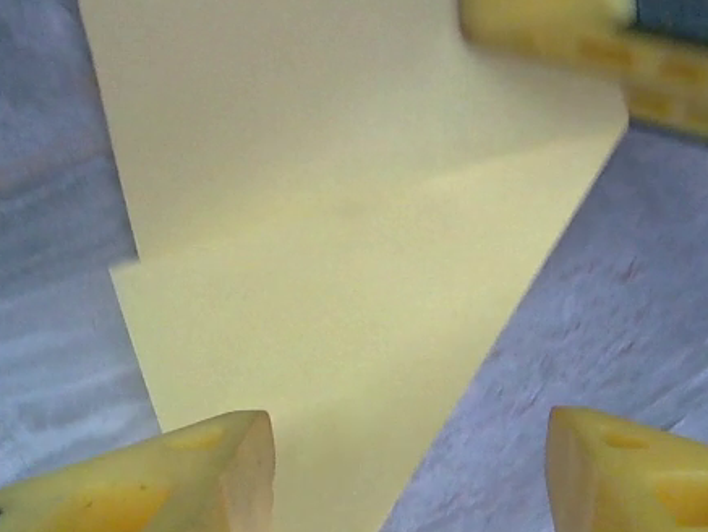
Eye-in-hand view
lateral correction for the paper at 326,140:
left
the paper at 326,140 depth estimate (centimetres):
13.1
the paper at 326,140 height off gripper centerline, wrist view (centimetres; count up as positive):
2.7
